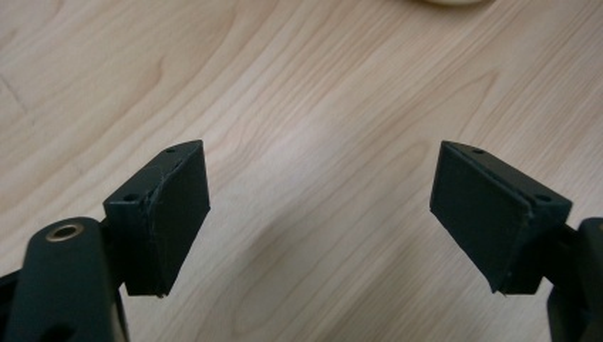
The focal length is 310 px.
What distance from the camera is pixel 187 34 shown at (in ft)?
0.568

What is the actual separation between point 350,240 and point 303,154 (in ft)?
0.139

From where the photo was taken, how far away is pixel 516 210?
6.2 centimetres

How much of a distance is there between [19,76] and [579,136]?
0.281 meters

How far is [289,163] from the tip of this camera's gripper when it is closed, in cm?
3.1

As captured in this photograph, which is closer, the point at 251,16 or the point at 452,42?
the point at 452,42

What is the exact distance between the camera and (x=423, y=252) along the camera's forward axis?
118 millimetres

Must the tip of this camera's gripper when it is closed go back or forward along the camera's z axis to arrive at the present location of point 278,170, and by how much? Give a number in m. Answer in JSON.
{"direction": "forward", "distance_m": 0.029}

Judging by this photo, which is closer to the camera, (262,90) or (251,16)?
(262,90)

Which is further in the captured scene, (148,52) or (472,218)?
(148,52)

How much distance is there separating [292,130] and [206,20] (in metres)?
0.090

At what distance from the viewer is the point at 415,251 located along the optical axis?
0.118 m

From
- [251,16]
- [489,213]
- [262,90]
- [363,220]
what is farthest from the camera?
[251,16]

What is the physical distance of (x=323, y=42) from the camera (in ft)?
0.531

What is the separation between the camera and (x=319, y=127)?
0.468 ft

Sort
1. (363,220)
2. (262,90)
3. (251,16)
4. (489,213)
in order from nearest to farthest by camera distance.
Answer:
(489,213) → (363,220) → (262,90) → (251,16)

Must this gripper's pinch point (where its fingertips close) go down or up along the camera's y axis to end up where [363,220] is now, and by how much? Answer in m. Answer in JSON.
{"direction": "down", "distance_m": 0.024}

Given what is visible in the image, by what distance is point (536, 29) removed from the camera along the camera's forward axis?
153 millimetres

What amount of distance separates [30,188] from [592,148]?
0.248 metres

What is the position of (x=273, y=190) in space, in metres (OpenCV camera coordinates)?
(-0.012, 0.008, 0.133)

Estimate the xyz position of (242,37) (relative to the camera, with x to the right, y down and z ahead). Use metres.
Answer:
(-0.032, -0.073, 0.169)

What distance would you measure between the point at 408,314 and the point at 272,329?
5.0 centimetres

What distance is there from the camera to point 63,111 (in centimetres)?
16.0

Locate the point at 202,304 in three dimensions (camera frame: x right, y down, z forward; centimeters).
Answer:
(-3.8, 5.1, 11.8)

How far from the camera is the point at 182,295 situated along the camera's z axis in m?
0.120

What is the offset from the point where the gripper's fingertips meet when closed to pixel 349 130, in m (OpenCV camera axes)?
(0.017, -0.014, 0.033)

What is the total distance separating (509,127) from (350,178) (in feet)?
0.241
